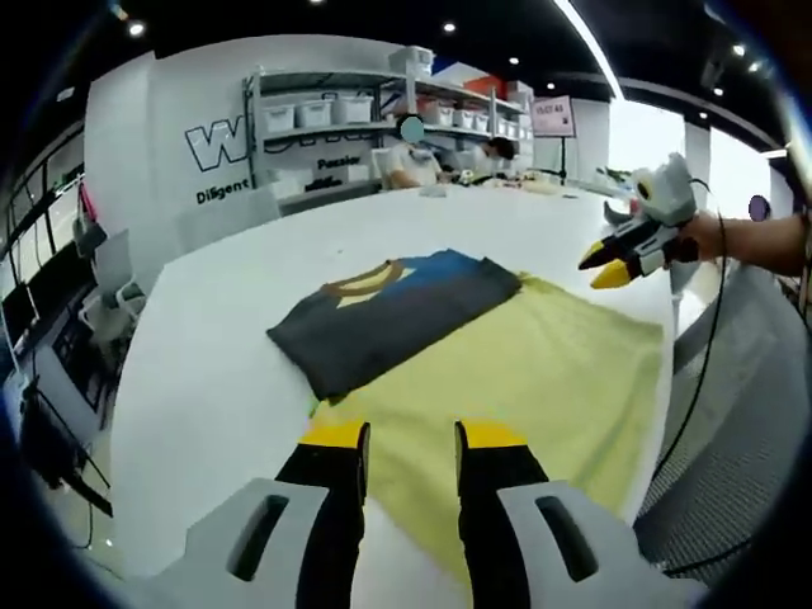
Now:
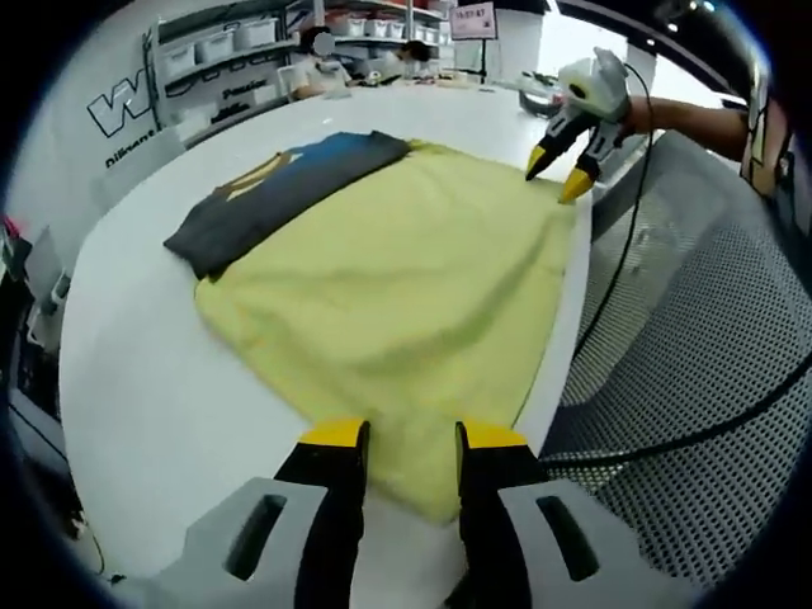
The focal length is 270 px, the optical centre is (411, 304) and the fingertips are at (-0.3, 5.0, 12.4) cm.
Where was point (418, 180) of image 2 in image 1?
[529, 326]
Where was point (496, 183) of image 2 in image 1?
[597, 329]
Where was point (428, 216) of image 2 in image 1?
[538, 367]
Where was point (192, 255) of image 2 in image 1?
[306, 365]
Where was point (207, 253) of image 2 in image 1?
[324, 370]
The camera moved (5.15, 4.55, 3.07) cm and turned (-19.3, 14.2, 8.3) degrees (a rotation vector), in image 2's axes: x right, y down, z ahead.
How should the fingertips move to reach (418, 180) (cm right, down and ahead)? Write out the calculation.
Match in image 1: (529, 326)
Lens distortion: too large to triangulate
Estimated depth ≈ 27.4 cm
Right of the camera ≈ 0.7 cm
Down from the camera ≈ -13.5 cm
Offset = (right, down, depth) - fingertips = (0.7, -13.5, 27.4) - (-0.3, 5.0, 12.4) = (1.0, -18.5, 15.0) cm
If I closed now, would that point be between the fingertips? no
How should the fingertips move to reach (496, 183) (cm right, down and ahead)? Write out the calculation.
Match in image 1: (597, 329)
Lens distortion: too large to triangulate
Estimated depth ≈ 27.8 cm
Right of the camera ≈ 9.8 cm
Down from the camera ≈ -13.9 cm
Offset = (right, down, depth) - fingertips = (9.8, -13.9, 27.8) - (-0.3, 5.0, 12.4) = (10.1, -18.9, 15.4) cm
If I closed now, would that point be between the fingertips? no
